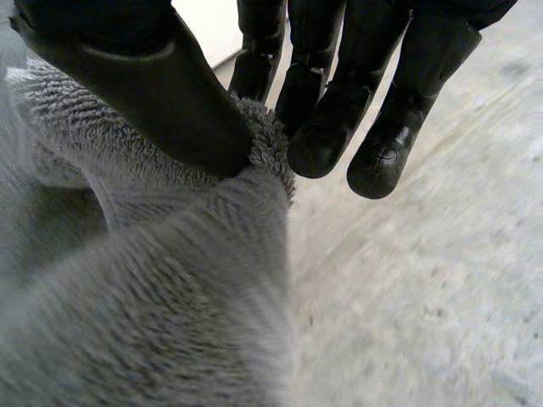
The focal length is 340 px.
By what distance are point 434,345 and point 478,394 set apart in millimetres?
69

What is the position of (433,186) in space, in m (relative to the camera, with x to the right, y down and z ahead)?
(0.284, -0.025, 0.575)

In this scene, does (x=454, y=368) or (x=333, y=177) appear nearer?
(x=454, y=368)

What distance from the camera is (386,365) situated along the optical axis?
1.503ft

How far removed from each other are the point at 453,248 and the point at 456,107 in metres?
0.298

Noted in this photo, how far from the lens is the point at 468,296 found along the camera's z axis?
476mm

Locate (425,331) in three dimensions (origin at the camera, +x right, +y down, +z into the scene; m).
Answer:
(0.221, 0.185, 0.467)

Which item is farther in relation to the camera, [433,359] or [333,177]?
[333,177]

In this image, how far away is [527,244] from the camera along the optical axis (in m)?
0.491

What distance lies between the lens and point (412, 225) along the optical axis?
54.9 centimetres

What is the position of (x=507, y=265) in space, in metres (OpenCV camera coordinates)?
(0.349, 0.095, 0.483)

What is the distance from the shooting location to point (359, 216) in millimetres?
579

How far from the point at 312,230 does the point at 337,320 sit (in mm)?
156

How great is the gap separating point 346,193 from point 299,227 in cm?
10.7

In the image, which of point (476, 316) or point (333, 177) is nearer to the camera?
point (476, 316)

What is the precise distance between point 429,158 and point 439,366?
0.347 meters

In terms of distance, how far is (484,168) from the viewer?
1.867 feet

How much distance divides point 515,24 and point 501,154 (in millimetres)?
360

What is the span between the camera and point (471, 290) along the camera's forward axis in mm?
479

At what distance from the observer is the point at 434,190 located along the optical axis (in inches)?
22.46

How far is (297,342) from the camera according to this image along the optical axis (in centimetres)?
50.1
